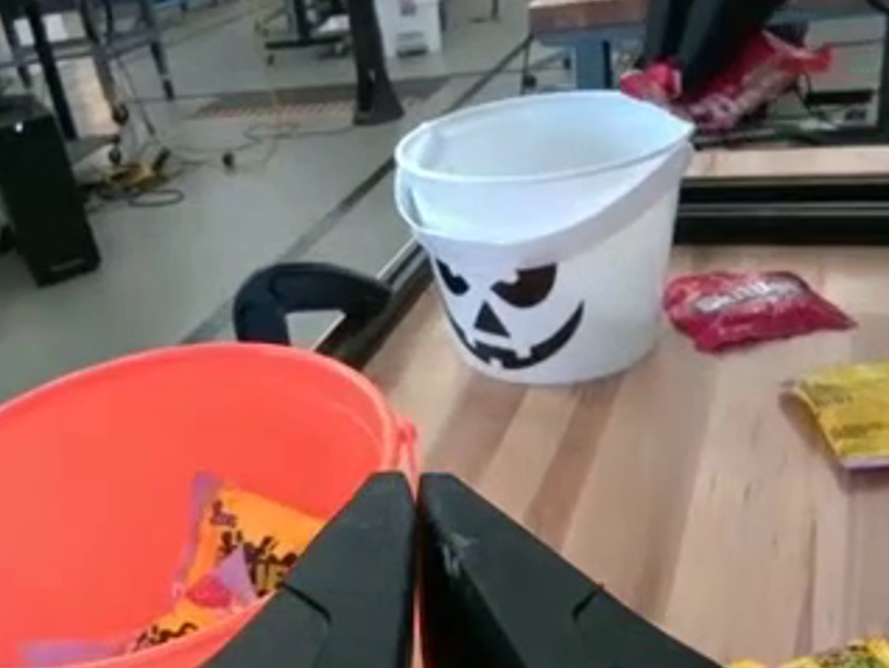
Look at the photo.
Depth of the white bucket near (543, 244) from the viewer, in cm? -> 41.1 centimeters
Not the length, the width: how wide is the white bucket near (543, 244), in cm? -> 12.4 centimeters
